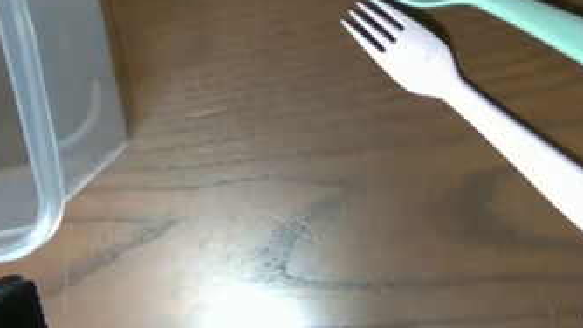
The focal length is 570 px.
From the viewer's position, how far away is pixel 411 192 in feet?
0.872

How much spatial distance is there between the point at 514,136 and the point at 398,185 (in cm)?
5.6

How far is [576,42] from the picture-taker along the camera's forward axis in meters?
0.238

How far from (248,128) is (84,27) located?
0.088 metres

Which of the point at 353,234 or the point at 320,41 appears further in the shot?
the point at 353,234

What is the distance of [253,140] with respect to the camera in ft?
0.868

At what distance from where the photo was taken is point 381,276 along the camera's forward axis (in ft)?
0.908

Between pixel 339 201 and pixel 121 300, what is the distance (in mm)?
120

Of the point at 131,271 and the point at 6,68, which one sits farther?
the point at 131,271

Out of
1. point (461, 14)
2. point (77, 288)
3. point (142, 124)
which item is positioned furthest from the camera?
point (77, 288)

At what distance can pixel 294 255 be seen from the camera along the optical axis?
27.7 cm

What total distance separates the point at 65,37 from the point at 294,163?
0.394 ft

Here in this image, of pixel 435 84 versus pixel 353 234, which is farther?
pixel 353 234

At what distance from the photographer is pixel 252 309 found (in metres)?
0.285

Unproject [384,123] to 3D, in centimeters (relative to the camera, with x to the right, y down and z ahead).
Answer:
(4.3, -1.9, 25.8)

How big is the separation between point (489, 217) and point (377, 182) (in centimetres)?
5.5

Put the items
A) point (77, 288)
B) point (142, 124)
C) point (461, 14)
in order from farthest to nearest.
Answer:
point (77, 288), point (142, 124), point (461, 14)

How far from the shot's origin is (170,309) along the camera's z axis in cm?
28.8

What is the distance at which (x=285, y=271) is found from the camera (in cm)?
27.9

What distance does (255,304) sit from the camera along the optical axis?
285 mm

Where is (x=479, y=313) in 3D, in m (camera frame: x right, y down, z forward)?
(0.091, 0.072, 0.278)

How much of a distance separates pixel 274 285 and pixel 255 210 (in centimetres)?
3.9

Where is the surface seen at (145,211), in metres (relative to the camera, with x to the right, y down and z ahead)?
(-0.070, 0.023, 0.277)
